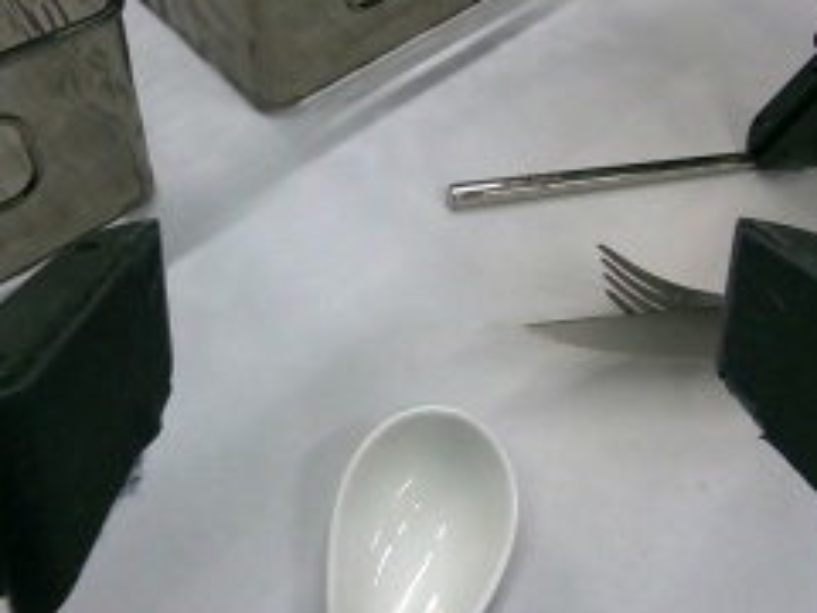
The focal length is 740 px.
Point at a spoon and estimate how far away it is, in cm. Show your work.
Pixel: (417, 515)
Opposite edges: (335, 510), (515, 510)
Apparent size = 515 - 335 = 180 px
Actual size ≈ 4.4 cm
Depth = focal length × actual size / apparent size = 740 × 4.4 / 180 = 18.1 cm
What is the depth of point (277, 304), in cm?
22.0
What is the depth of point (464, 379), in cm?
21.1
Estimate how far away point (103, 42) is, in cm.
18.1
